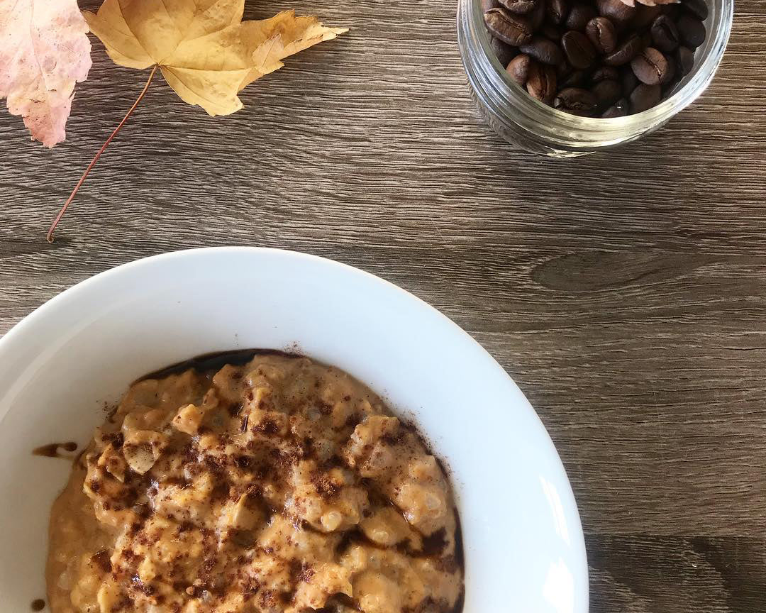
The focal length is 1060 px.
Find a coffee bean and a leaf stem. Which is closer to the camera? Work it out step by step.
Coffee bean: pixel (508, 26), depth ≈ 24.8 cm
Leaf stem: pixel (96, 159), depth ≈ 27.3 cm
Comparison: 24.8 < 27.3
Closer to the camera: coffee bean
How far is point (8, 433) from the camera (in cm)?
24.9
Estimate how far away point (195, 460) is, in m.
0.261
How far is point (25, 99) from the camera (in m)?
0.250
